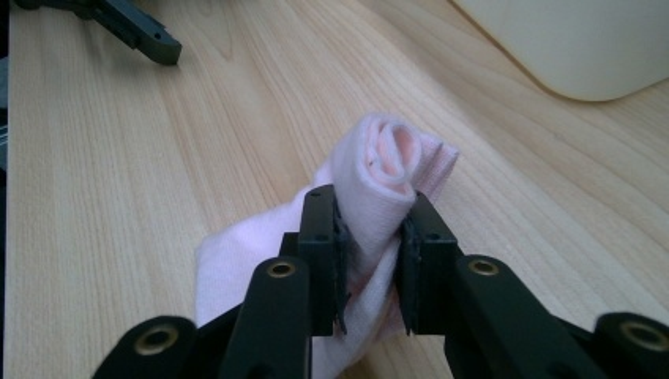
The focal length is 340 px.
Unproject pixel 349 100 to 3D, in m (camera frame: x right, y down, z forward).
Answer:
(0.008, -0.045, 0.170)

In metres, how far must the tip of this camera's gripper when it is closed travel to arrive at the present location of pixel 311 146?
0.058

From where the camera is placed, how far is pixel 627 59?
5.10 inches

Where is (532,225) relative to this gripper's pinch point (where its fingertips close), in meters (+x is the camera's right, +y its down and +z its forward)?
(0.067, 0.005, 0.017)

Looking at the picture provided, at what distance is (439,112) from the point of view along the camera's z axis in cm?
16.0

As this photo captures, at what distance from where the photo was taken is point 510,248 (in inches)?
4.95

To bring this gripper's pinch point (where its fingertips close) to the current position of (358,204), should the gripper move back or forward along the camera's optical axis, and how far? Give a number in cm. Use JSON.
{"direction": "back", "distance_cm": 2.7}

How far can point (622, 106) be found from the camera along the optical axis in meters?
0.151

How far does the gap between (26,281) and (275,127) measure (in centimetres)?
12.3

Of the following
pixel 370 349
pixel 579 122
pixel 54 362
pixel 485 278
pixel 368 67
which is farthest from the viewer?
pixel 368 67

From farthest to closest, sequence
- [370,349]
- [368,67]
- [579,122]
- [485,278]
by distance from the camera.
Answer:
[368,67], [579,122], [370,349], [485,278]

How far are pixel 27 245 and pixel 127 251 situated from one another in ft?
0.158

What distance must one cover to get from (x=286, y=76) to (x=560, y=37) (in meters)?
0.127

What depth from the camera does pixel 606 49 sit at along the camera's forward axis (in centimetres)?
12.9

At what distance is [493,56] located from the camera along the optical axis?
175 millimetres

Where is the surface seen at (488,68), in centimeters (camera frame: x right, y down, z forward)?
(7.8, -6.1, 17.0)

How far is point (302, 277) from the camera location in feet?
0.215

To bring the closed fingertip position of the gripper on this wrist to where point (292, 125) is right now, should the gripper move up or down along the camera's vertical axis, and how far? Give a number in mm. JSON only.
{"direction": "up", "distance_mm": 40}

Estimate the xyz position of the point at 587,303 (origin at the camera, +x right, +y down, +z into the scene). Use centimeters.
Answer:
(8.5, 3.8, 11.4)

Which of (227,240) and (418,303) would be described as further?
(227,240)

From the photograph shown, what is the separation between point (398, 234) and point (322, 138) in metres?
0.083

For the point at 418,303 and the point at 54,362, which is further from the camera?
the point at 54,362

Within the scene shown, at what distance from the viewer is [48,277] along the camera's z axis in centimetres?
14.0

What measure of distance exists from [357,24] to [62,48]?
0.191 meters

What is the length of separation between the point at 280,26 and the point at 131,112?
9.9cm

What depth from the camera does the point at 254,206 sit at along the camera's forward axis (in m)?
0.146

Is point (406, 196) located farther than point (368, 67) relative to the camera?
No
